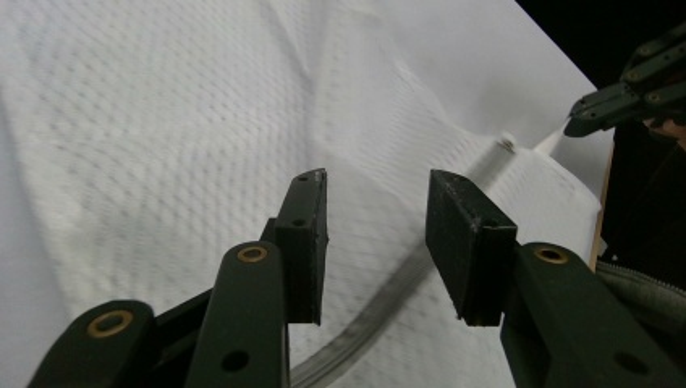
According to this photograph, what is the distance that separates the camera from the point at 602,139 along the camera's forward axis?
41.2 cm

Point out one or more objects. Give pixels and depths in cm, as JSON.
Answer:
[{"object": "zipper", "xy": [381, 316], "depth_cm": 16.8}]

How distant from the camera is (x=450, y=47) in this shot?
322 millimetres

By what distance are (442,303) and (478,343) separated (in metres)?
0.030

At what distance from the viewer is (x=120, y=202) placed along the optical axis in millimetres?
137

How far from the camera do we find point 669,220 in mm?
400

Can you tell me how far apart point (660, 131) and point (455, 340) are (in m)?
0.235

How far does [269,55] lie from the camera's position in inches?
8.18

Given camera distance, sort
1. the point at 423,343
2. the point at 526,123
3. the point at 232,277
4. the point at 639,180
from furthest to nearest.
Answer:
the point at 639,180 > the point at 526,123 > the point at 423,343 > the point at 232,277

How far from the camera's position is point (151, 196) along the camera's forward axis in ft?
0.471

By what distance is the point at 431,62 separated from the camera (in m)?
0.294

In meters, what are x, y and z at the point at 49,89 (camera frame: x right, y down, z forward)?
(-0.120, -0.043, 0.142)

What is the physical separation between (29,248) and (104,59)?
9.0 centimetres

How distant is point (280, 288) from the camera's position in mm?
63

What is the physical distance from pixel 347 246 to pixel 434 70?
188mm

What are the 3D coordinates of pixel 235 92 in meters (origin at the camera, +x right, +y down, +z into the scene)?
(-0.057, -0.054, 0.185)

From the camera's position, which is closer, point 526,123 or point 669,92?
point 669,92

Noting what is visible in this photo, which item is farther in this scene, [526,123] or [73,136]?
[526,123]
